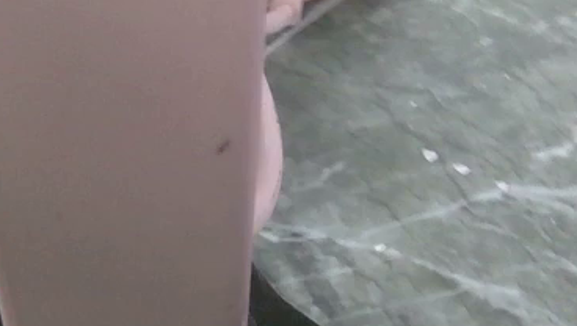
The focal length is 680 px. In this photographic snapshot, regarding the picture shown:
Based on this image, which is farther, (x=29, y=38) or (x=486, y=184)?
(x=486, y=184)

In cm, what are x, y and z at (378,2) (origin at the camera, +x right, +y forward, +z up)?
(3.2, 25.9, 5.9)

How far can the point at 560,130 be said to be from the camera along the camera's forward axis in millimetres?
232

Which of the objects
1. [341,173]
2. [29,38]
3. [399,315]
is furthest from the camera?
[341,173]

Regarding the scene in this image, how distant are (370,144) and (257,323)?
5.82 inches

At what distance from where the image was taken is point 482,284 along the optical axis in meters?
0.217

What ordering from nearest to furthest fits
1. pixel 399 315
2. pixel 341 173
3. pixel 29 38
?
1. pixel 29 38
2. pixel 399 315
3. pixel 341 173

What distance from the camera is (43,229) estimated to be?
0.068 meters

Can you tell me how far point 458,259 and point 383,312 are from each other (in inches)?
1.12

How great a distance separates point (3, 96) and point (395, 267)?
17.6 centimetres

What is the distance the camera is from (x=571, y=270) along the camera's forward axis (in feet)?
0.706

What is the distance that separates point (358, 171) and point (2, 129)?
0.181m

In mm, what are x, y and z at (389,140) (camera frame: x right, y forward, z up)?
(33, 238, 8)

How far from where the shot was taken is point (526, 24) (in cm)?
24.8

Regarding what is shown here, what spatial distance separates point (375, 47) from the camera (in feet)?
0.828

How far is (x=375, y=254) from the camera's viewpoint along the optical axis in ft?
0.735

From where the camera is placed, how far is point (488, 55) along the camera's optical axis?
9.65 inches

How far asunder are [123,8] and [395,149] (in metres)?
0.185

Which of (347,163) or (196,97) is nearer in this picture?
(196,97)

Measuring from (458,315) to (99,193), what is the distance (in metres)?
0.168

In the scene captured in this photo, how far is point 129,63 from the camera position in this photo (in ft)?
0.201

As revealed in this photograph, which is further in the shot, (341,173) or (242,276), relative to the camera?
(341,173)

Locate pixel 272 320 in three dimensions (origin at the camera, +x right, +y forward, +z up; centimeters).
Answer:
(-0.3, 9.7, -2.2)
